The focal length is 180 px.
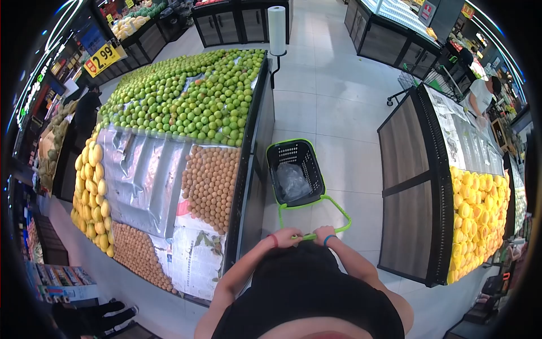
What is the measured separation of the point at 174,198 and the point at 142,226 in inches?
9.69

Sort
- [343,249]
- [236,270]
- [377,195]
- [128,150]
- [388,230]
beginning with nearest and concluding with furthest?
[236,270] < [343,249] < [128,150] < [388,230] < [377,195]

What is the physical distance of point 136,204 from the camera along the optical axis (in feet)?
2.037

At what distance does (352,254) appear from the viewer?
521mm

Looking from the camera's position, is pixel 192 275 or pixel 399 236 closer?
pixel 192 275

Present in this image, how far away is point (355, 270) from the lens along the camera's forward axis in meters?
0.454

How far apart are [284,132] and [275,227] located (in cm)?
99.4

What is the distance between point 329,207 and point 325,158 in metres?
0.519

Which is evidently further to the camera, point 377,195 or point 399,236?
point 377,195

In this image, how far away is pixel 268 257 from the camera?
27.43 inches

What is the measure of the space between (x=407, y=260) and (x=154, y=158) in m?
1.881

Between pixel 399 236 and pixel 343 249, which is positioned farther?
pixel 399 236

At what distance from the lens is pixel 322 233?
706 mm

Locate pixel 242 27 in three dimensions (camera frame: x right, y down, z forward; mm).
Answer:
(-515, -2497, 2208)

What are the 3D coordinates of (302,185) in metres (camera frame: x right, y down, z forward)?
(0.252, 0.109, 1.444)

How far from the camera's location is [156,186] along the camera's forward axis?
66.2 centimetres

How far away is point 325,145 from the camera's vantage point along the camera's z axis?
1.819 metres

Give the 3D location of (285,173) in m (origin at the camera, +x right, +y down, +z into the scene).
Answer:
(0.117, 0.011, 1.542)

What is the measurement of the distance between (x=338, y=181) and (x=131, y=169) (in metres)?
1.733

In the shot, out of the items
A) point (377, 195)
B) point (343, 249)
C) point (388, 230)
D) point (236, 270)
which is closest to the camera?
point (236, 270)

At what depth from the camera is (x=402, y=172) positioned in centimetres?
127.3

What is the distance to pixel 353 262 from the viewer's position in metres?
0.484

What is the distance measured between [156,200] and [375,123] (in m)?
2.369
